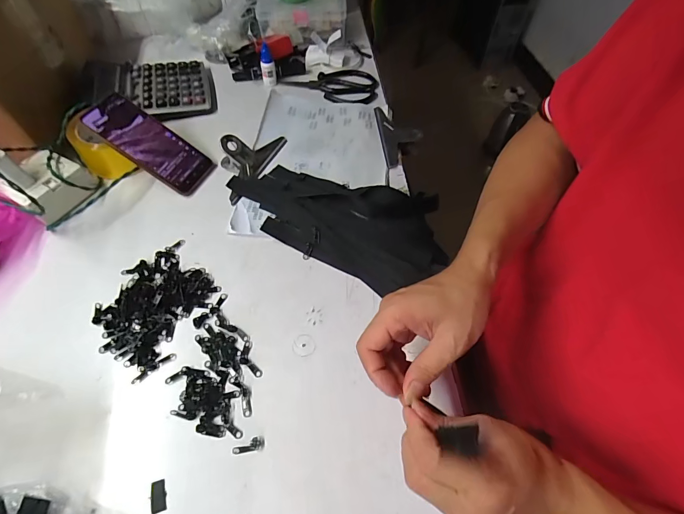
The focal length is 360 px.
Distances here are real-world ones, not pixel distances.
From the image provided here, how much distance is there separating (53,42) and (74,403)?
1.893ft

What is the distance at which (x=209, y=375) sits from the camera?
1.249 feet

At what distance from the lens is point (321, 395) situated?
372mm

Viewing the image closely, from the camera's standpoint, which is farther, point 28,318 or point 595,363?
point 28,318

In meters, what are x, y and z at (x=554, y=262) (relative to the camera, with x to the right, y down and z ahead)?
(0.228, 0.006, 0.381)

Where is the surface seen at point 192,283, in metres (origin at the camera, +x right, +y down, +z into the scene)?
(-0.183, 0.033, 0.436)

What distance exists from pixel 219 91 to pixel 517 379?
65.9 centimetres

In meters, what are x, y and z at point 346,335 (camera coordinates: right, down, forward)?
(0.005, 0.089, 0.404)

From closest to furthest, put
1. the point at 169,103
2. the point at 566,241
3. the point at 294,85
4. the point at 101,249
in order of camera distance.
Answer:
1. the point at 566,241
2. the point at 101,249
3. the point at 169,103
4. the point at 294,85

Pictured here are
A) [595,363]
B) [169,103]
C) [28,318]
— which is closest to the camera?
[595,363]

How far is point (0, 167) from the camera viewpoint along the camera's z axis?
17.15 inches

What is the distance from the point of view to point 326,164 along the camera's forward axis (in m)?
0.547

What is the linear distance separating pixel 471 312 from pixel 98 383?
0.386 m

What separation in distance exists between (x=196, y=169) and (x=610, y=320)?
536 mm

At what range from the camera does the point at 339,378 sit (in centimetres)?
38.1

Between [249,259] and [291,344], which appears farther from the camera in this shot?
[249,259]

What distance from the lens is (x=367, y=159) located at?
55.4cm

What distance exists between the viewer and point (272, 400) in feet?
1.209

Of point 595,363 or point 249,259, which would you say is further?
point 249,259

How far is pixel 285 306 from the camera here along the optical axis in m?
0.429

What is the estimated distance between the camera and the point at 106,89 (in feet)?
2.016

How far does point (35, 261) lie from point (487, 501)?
1.830ft

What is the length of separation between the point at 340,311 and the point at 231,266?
0.155 m
